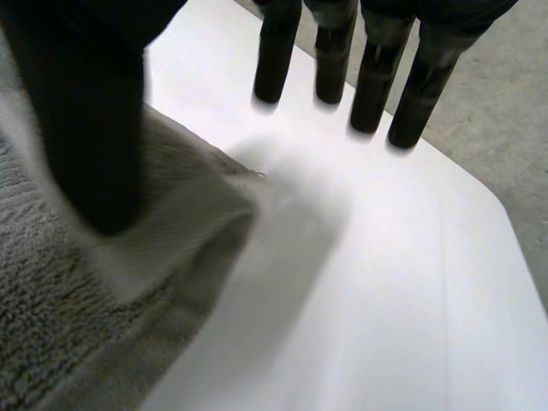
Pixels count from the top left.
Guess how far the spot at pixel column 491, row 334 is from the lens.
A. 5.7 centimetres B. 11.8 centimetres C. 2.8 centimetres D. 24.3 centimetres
D. 24.3 centimetres
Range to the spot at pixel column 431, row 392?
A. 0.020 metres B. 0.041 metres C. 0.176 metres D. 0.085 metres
C. 0.176 metres
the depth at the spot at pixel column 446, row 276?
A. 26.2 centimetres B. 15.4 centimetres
A. 26.2 centimetres
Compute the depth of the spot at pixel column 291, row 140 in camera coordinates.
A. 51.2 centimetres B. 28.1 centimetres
B. 28.1 centimetres
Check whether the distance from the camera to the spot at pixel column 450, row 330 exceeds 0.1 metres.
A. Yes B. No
A. Yes
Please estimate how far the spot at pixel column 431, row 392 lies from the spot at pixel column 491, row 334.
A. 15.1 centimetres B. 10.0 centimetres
B. 10.0 centimetres
